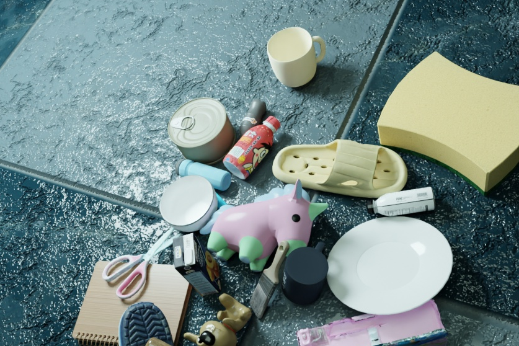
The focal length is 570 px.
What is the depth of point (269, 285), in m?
0.968
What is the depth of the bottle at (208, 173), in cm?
116.3
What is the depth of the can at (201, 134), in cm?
119.2
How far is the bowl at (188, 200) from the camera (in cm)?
111.3
